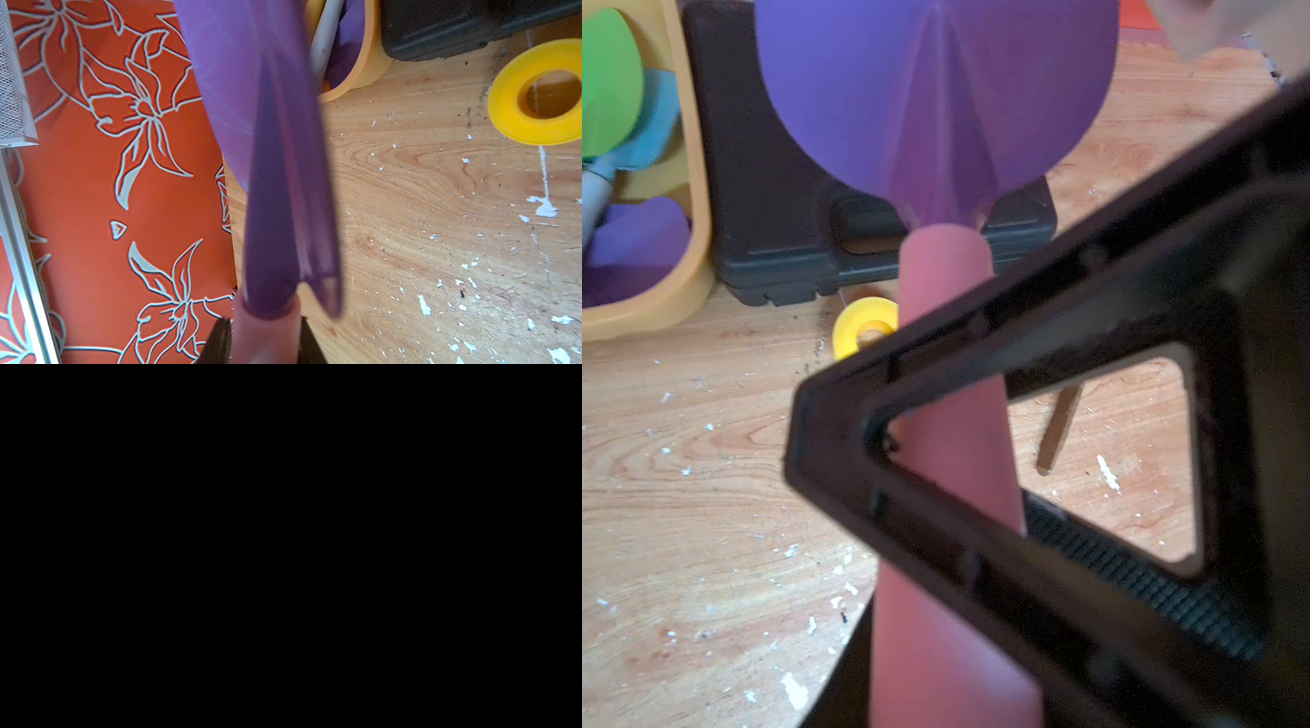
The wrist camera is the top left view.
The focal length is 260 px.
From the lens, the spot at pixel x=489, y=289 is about 24.5 cm away.
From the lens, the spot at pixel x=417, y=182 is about 27.7 cm away.
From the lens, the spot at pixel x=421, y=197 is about 27.6 cm away.
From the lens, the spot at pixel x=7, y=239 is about 41.9 cm away.
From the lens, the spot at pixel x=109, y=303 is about 54.7 cm away.
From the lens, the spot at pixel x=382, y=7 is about 20.8 cm away.
